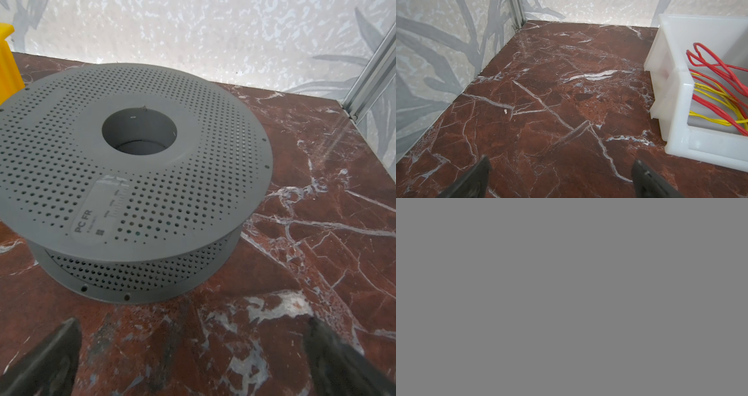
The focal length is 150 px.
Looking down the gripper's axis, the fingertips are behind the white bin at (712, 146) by 31 millimeters.
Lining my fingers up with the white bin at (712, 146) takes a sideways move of 139 millimeters to the right.
